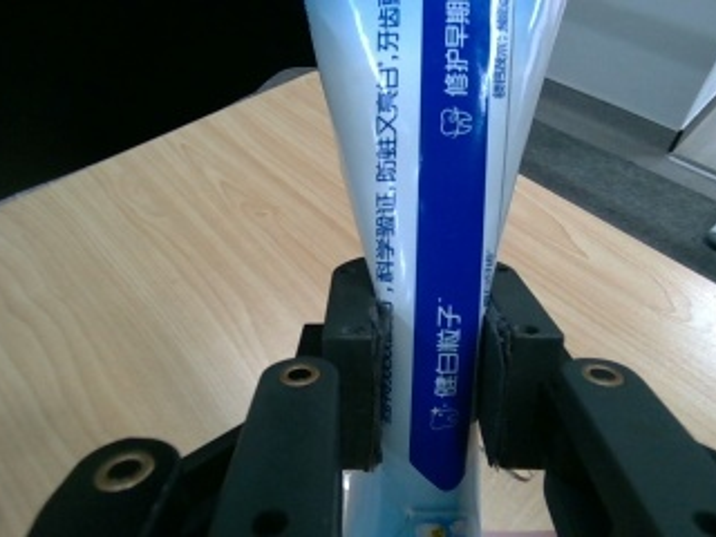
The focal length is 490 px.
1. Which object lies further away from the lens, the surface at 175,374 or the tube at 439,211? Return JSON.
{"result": "surface at 175,374"}
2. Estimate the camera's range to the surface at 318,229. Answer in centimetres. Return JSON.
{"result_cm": 39.7}
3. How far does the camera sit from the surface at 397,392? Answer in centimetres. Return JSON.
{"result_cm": 8.3}
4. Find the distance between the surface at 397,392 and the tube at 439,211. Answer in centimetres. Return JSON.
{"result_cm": 3.2}
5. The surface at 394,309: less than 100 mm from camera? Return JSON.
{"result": true}
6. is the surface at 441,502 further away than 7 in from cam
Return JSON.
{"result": false}
